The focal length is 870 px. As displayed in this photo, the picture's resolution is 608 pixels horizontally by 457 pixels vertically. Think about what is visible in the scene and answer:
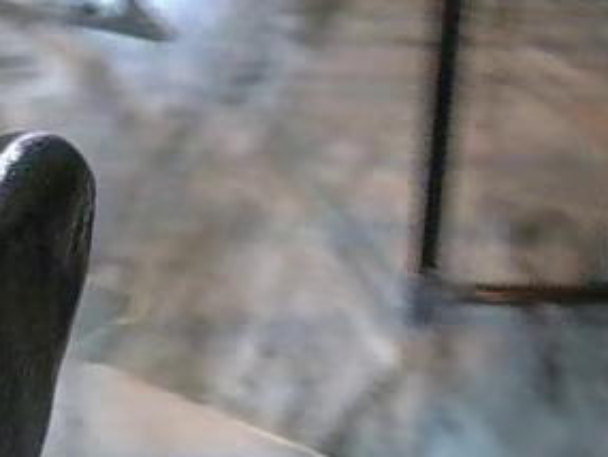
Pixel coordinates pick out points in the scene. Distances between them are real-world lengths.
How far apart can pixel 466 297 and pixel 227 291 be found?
0.883 feet

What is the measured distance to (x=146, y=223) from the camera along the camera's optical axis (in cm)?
106.8

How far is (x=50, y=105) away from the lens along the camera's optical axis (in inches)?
47.03

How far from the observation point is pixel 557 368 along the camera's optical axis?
38.15 inches

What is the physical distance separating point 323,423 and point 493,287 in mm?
248

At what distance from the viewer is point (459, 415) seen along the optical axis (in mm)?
927

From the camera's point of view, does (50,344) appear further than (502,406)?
No

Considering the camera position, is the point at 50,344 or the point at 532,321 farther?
the point at 532,321

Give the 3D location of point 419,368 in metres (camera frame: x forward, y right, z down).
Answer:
(0.959, 0.125, 0.149)

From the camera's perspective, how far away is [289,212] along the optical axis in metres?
1.094

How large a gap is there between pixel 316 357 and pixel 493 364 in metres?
0.194

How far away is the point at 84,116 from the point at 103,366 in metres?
0.401

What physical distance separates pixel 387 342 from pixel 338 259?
12.6cm

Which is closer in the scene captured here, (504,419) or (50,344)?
(50,344)

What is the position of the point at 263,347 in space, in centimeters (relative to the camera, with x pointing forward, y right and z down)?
(96.6, -4.4, 12.7)

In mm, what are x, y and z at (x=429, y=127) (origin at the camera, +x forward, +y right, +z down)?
(862, 125, -102)

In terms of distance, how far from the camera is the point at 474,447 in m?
0.907

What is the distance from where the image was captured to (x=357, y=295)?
101.5 cm

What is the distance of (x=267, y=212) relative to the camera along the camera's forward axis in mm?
1092

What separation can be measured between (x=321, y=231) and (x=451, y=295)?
0.639 ft

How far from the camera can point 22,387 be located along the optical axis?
0.082 meters
